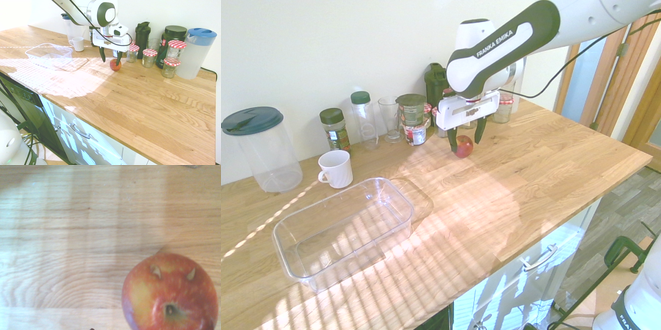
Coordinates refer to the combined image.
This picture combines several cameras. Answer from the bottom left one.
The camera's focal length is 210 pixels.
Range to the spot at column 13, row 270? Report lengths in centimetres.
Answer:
roughly 24.1 centimetres
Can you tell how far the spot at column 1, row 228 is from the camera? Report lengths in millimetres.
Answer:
roughly 242 millimetres
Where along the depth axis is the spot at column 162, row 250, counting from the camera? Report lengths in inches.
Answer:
roughly 9.5 inches
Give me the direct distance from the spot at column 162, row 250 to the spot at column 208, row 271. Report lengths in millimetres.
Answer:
roughly 56 millimetres
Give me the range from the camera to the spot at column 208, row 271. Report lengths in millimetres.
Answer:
roughly 236 millimetres
